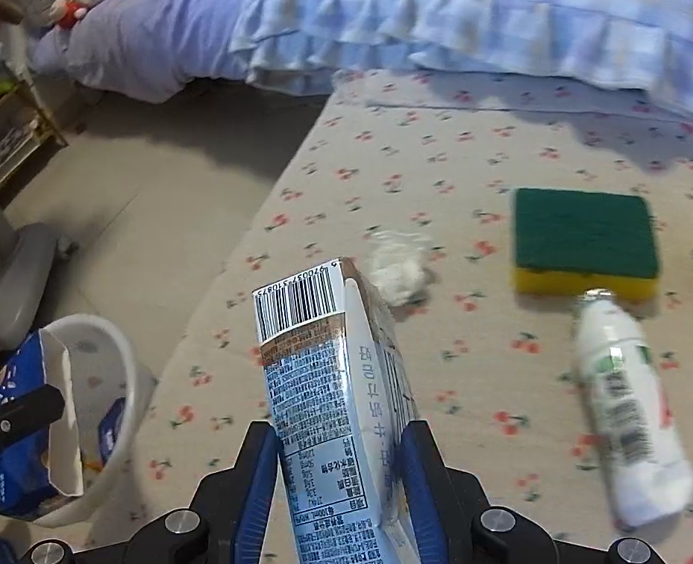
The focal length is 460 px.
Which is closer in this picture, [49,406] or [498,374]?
[49,406]

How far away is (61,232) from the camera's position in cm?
105.9

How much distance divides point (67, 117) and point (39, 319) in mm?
1060

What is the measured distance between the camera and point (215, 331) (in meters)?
0.299

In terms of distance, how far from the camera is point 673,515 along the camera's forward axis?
0.521 ft

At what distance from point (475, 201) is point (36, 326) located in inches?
38.63

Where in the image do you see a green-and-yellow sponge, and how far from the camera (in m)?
(584, 241), 0.226 m

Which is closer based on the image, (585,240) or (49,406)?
(49,406)

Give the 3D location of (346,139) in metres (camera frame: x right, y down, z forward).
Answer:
(0.000, -0.121, 0.376)

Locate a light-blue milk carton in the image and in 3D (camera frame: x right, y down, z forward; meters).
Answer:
[345,465], at (0.000, 0.043, 0.103)

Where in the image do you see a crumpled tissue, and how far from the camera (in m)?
(401, 267), 0.263 m

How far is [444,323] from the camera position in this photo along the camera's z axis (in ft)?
0.841

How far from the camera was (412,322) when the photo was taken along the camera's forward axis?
263 millimetres

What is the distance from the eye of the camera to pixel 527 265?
9.07 inches

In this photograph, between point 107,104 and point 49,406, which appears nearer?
point 49,406

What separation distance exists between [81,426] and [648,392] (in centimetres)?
51.1

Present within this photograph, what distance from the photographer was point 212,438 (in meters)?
0.253

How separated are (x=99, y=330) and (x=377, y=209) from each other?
25.2 centimetres

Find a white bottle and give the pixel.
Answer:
[632,413]

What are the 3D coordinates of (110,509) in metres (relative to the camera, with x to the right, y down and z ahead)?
(-0.153, 0.144, 0.242)

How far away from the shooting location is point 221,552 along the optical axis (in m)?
0.067
